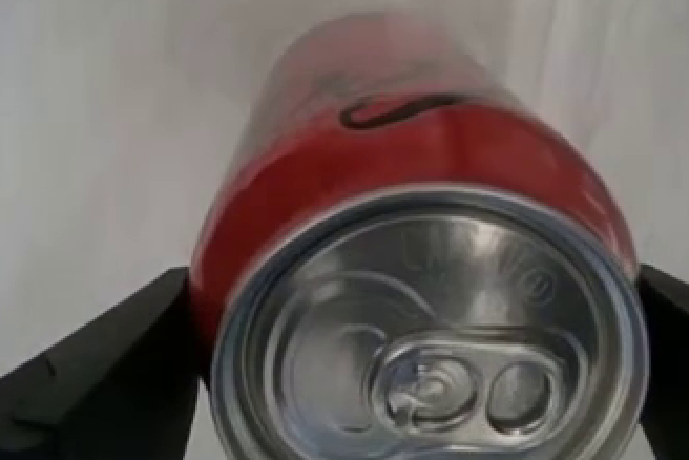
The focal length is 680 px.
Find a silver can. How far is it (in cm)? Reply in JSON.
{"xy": [431, 362], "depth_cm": 8.3}
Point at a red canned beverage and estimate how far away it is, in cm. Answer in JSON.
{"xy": [419, 305], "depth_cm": 8.2}
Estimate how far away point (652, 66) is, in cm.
19.6
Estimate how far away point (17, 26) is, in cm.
18.8
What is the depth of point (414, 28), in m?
0.187
